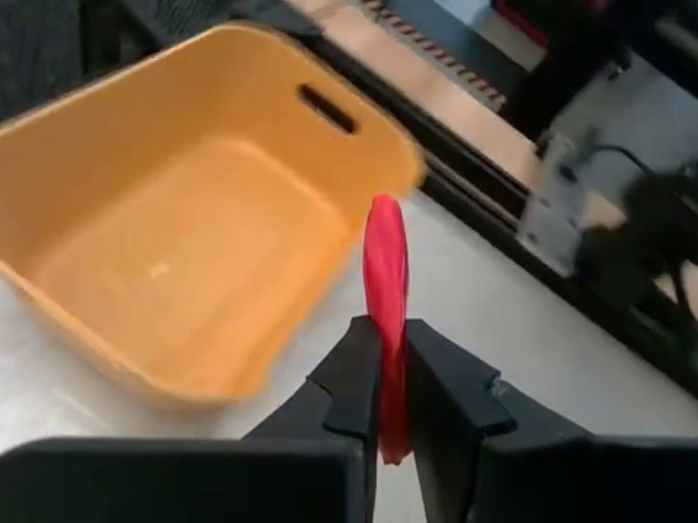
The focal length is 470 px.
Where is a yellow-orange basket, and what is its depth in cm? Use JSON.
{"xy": [93, 173], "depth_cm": 23.3}
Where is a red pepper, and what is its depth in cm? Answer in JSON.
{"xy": [386, 297], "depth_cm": 9.7}
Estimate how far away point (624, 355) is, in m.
0.361
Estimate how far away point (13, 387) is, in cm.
20.5
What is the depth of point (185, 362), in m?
0.234
